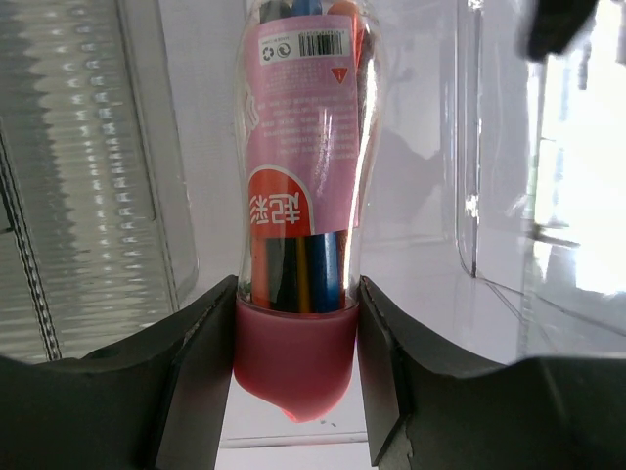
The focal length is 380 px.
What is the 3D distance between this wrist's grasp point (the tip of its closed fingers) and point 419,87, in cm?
21.3

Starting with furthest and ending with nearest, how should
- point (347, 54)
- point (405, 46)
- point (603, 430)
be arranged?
point (405, 46), point (347, 54), point (603, 430)

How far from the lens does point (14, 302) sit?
0.21 meters

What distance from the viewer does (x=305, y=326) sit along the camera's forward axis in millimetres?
109

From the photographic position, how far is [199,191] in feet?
0.98

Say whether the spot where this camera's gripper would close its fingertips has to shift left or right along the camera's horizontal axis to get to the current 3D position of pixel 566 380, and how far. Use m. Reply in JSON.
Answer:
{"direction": "right", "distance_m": 0.028}

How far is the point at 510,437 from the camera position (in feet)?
0.13

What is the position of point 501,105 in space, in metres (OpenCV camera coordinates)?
(0.150, -0.108, 0.302)

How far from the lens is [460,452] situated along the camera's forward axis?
2.08 inches

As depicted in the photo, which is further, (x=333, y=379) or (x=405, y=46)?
(x=405, y=46)

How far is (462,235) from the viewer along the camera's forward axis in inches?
12.99

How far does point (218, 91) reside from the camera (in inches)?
11.15

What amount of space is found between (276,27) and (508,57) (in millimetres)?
264

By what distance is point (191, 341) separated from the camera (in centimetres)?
8.8

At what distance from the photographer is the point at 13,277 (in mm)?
209

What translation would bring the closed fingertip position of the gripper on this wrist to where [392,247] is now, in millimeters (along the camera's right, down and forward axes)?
(73, -11, 175)

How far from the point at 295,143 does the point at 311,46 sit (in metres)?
0.03

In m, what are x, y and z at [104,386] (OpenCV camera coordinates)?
(-0.029, 0.020, 0.052)

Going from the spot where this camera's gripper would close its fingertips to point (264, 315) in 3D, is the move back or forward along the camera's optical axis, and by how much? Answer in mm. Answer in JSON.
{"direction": "back", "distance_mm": 39}

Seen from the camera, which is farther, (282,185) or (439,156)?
(439,156)

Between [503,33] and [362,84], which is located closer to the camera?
[362,84]

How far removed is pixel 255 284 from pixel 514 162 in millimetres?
285

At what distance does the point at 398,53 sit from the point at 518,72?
99 millimetres

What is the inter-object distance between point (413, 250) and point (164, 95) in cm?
22.9

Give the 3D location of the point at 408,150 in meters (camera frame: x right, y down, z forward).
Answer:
(0.076, -0.072, 0.305)

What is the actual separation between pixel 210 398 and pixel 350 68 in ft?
0.32

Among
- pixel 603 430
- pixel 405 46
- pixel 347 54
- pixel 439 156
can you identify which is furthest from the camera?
pixel 439 156
